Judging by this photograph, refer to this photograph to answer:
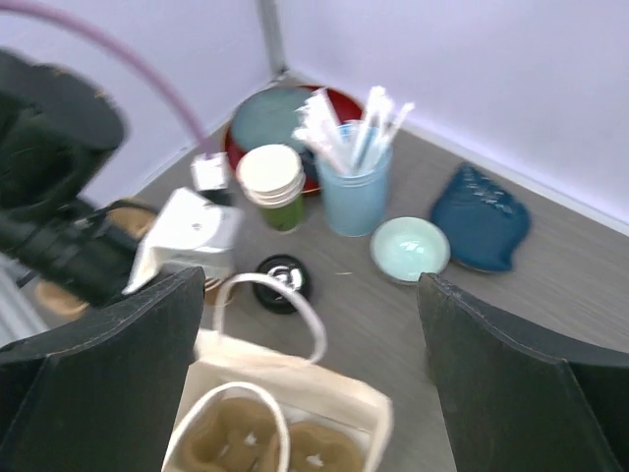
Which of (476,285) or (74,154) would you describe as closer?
(74,154)

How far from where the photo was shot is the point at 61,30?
57.6 centimetres

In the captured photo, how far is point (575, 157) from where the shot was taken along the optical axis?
61.7cm

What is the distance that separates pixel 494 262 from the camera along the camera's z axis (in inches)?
22.83

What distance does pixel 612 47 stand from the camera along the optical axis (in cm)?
48.7

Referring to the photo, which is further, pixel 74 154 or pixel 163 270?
pixel 163 270

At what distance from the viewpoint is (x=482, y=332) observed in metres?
0.09

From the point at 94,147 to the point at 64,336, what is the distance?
151mm

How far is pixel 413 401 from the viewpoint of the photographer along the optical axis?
51.0cm

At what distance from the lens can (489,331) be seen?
0.289 feet

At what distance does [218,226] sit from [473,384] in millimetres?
167

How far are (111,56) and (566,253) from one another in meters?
0.81

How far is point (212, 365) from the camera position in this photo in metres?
0.34

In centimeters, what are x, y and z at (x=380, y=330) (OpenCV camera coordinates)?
(9.5, 14.0, 56.5)

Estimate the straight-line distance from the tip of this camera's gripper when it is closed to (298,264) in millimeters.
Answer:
436

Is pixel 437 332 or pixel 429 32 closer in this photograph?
pixel 437 332

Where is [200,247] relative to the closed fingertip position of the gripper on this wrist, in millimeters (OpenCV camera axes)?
(-62, -11, 68)

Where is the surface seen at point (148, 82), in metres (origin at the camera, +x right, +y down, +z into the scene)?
(-0.316, -0.290, 0.723)

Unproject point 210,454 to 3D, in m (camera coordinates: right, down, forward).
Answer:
(-0.126, 0.262, 0.457)

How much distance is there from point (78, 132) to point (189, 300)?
4.97 inches

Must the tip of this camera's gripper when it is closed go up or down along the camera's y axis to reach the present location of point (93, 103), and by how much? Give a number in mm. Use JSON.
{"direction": "up", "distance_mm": 91}

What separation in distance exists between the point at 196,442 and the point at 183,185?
477 mm

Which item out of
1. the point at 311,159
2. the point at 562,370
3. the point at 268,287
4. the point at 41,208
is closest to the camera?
the point at 562,370

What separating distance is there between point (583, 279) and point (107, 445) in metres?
0.67

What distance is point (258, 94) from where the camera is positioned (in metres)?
0.83

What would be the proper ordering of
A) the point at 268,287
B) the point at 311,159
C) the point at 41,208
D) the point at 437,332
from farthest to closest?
the point at 311,159 → the point at 268,287 → the point at 41,208 → the point at 437,332

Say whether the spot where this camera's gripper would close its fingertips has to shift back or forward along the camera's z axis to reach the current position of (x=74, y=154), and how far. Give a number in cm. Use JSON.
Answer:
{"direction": "forward", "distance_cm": 5.0}
